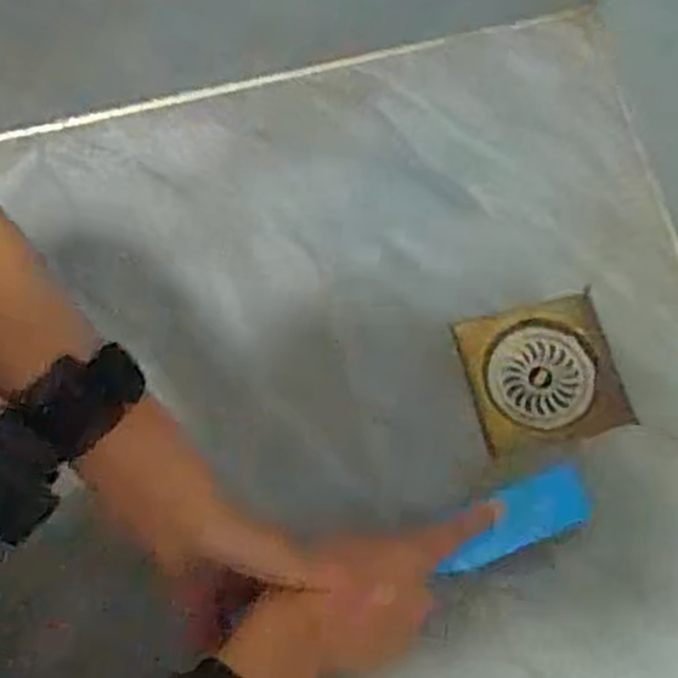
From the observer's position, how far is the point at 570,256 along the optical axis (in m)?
0.591

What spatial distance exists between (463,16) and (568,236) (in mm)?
187

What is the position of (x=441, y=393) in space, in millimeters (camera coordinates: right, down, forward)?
(70, 38, 550)

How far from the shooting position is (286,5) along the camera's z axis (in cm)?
59.2

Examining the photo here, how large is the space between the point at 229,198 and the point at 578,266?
257 mm

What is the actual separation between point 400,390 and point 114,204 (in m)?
0.245

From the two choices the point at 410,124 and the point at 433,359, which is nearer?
the point at 433,359

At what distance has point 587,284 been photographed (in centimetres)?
58.2

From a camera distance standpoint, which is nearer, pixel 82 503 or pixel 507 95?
pixel 82 503

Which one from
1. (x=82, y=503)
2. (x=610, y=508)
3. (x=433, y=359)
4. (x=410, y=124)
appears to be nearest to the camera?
(x=82, y=503)

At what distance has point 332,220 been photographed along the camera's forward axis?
1.985 feet

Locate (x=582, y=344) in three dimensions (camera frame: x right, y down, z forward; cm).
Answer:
(17.0, 0.5, 56.8)

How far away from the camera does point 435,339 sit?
22.34 inches

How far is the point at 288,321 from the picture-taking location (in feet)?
1.883

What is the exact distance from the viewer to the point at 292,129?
0.628 meters

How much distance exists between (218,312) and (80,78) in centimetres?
19.3

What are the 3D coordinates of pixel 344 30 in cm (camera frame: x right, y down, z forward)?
(0.4, -22.2, 62.4)

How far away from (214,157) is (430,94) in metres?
0.169

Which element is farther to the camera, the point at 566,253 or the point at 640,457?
the point at 566,253

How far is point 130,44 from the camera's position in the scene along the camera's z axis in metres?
0.593

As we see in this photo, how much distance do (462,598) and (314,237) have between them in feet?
0.905

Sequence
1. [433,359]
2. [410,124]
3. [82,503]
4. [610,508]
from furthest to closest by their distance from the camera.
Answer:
1. [410,124]
2. [433,359]
3. [610,508]
4. [82,503]

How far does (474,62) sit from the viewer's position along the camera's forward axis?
2.091 ft
